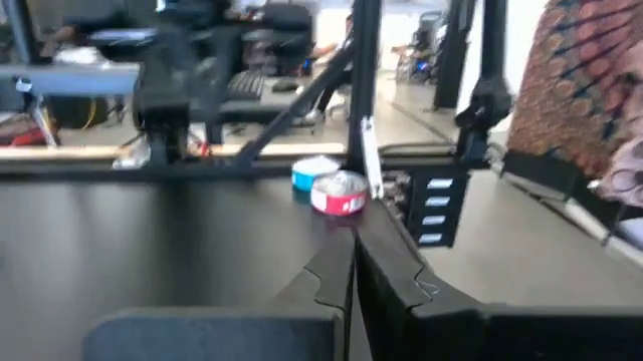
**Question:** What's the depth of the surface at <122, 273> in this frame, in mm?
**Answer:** Approx. 341 millimetres

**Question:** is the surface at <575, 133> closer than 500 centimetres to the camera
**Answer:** Yes

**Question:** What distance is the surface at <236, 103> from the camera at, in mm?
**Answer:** Approx. 896 millimetres

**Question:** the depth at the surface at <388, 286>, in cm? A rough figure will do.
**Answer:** Approx. 7 centimetres

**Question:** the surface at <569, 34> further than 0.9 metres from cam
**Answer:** Yes

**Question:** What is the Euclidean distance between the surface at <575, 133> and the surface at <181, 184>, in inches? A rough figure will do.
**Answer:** Approx. 96 inches

